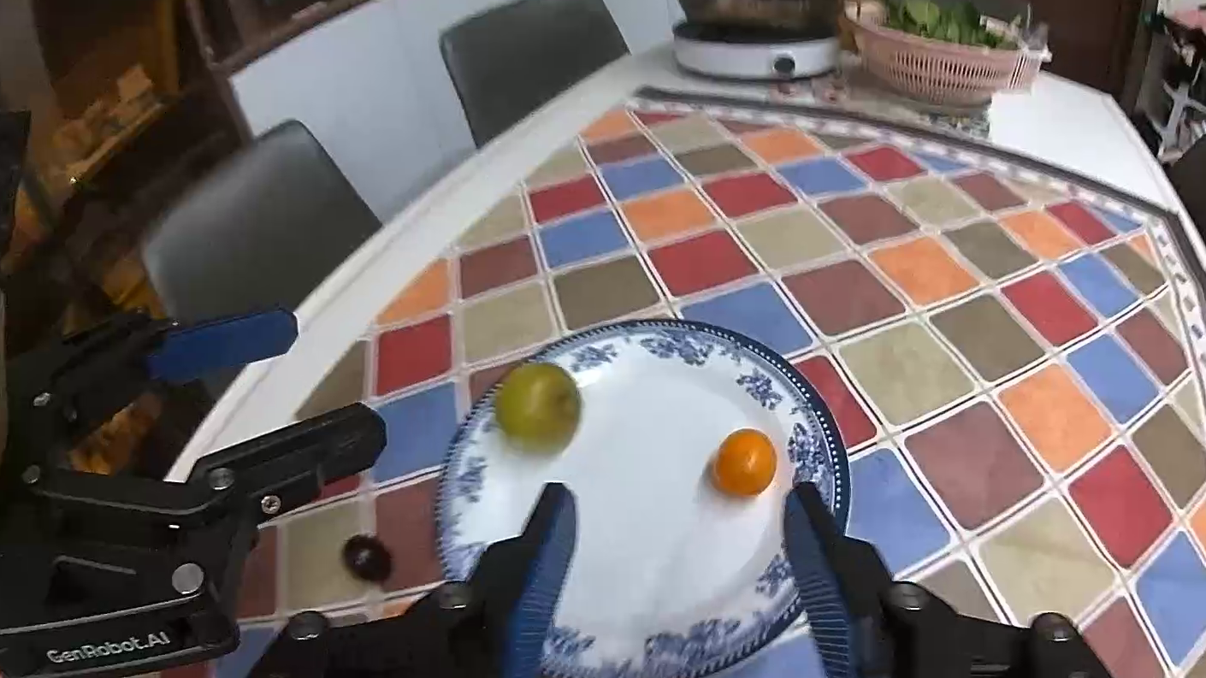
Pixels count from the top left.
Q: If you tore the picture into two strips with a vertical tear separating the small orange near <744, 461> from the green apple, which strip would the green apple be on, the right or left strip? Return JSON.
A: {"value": "left"}
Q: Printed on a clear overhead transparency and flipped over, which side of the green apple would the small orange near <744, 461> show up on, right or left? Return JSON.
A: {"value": "left"}
